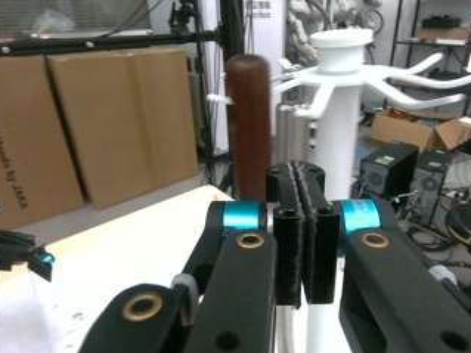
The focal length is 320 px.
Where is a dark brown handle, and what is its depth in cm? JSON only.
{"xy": [250, 126], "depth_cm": 15.0}
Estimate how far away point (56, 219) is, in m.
1.911
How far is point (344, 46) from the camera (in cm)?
12.6
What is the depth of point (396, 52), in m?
3.151
